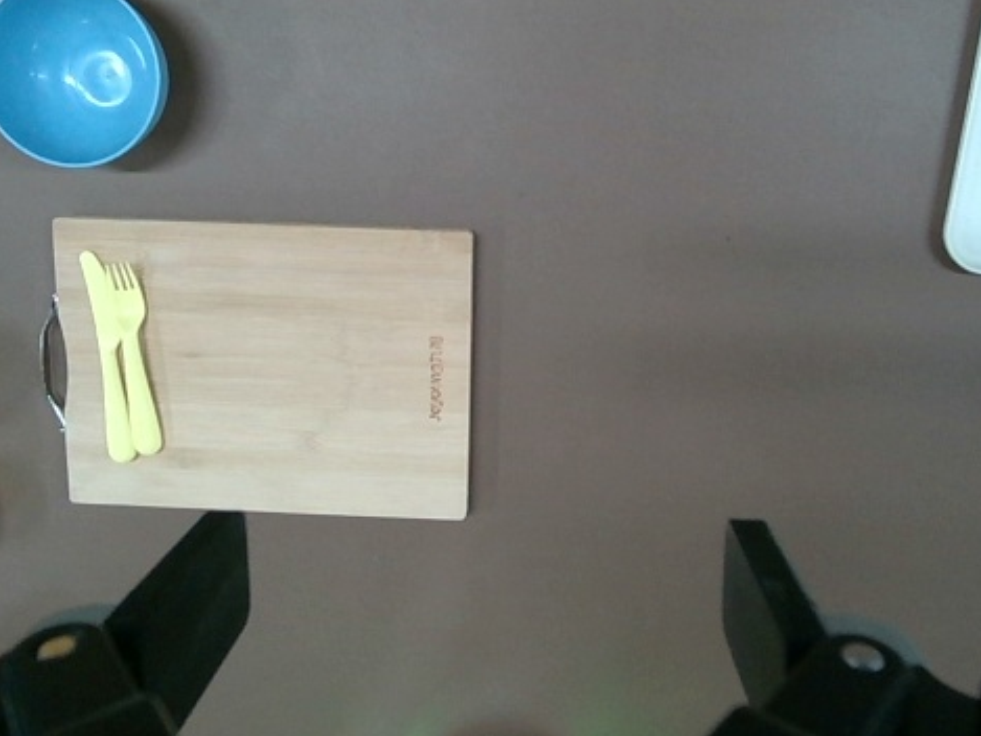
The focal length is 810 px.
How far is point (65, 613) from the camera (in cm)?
69.5
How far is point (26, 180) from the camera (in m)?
0.638
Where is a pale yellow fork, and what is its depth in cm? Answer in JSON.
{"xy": [128, 300], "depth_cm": 63.6}
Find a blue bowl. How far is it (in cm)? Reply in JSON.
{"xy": [67, 59], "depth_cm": 60.4}
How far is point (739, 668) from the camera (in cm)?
13.9
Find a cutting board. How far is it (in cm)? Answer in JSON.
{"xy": [306, 348], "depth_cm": 64.5}
